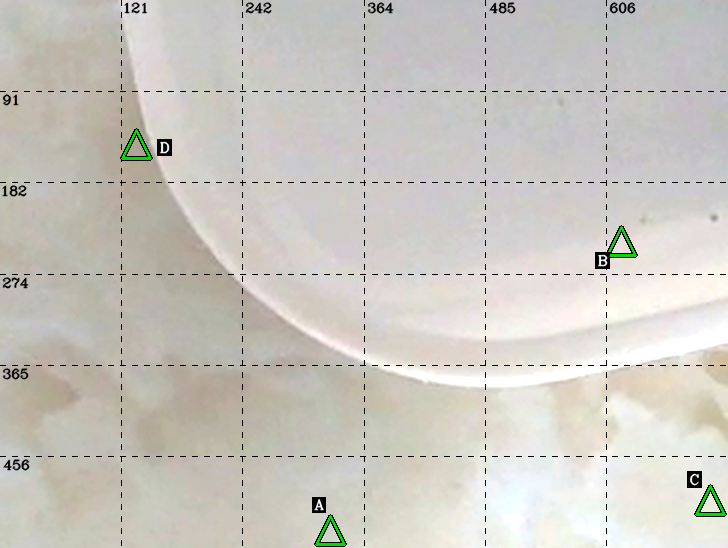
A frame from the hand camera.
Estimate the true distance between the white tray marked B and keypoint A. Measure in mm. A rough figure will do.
81

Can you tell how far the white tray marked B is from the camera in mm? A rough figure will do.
217

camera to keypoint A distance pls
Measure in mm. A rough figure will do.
199

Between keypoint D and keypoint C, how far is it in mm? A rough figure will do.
131

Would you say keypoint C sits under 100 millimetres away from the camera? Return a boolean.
false

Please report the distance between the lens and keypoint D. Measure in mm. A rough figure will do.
205

